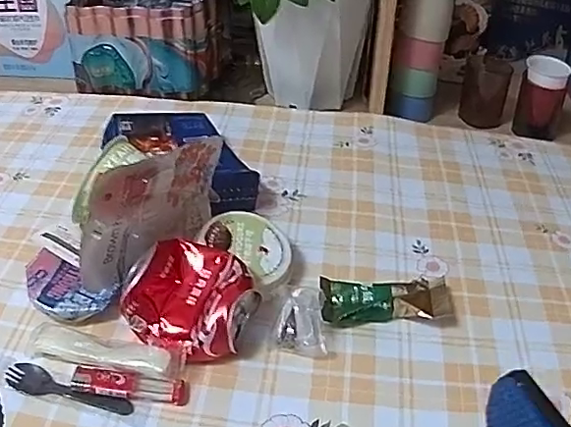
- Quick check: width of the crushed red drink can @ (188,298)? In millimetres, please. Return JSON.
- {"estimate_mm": 96}
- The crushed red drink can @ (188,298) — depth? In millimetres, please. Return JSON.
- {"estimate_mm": 475}
